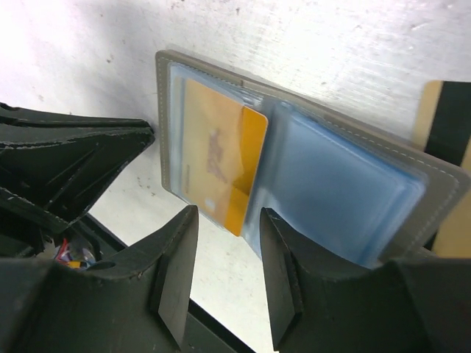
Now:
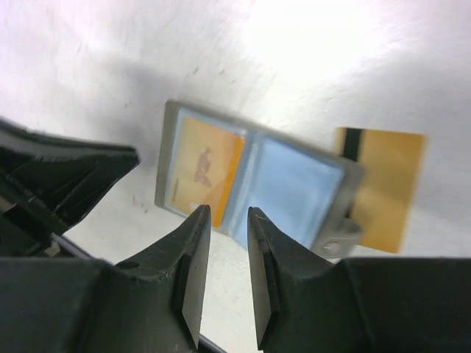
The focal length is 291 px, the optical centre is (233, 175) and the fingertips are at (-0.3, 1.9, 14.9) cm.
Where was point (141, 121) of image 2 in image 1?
[131, 82]
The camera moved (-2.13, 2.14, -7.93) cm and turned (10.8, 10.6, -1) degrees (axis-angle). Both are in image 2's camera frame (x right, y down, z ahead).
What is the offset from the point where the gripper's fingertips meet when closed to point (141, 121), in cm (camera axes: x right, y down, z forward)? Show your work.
Match in image 1: (131, 82)
Lens distortion: small
Without the rotation = (131, 82) rotated by (-10.8, -10.6, 1) degrees = (73, 132)
Shift in x = 73 - 141 = -68 px
Pixels from centre = 73 - 233 = -160 px
Depth = (focal length · move right - pixels from centre · move ahead) / shift = (291 · (-2.13) - (-160) · (-7.93)) / (-68) = (-619.83 - 1268.8) / (-68) = -1888.63 / (-68) = 27.8 cm
Right of the camera = (x - centre x) · depth / focal length = (141 - 233) · 27.8 / 291 = -8.8 cm
Down from the camera = (y - centre y) · depth / focal length = (121 - 175) · 27.8 / 291 = -5.2 cm
From the fingertips = (right, down, depth) - fingertips = (-8.8, -5.2, 27.8) - (-0.3, 1.9, 14.9) = (-8.5, -7.1, 12.9) cm
If I closed now, would that point be between the fingertips? no
